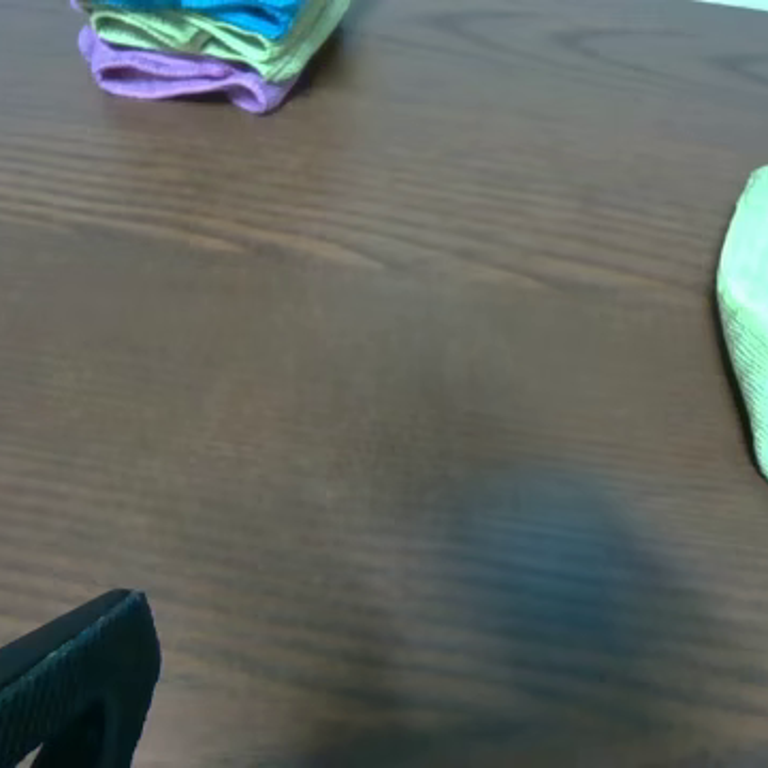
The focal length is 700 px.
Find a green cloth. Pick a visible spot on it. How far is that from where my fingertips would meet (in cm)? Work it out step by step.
Where the fingertips would meet: at (461, 630), depth ≈ 9.5 cm
Green cloth: at (156, 30), depth ≈ 34.1 cm
Forward = object depth - fingertip depth = 34.1 - 9.5 = 24.6 cm
Right of the fingertips ≈ -15.4 cm
Down from the fingertips ≈ -21.0 cm
Straight-line distance = √(forward² + right² + down²) = √(24.6² + (-15.4)² + (-21.0)²) = 35.8 cm
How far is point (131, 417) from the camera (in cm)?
24.5
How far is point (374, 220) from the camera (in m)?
0.326
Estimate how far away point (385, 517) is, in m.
0.231
